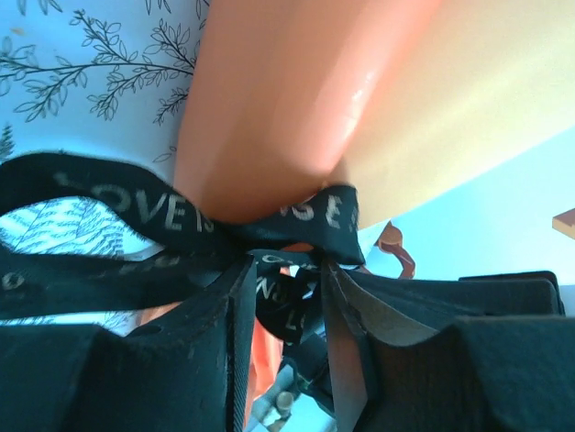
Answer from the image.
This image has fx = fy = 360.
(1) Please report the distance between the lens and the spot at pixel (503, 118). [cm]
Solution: 12 cm.
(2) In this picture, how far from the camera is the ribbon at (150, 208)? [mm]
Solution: 106 mm.
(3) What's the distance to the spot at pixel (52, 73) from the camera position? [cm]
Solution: 10 cm.
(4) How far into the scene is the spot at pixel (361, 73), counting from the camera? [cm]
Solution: 10 cm.
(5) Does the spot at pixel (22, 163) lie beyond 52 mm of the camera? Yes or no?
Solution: Yes.
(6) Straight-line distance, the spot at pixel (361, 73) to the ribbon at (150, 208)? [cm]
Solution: 7 cm.
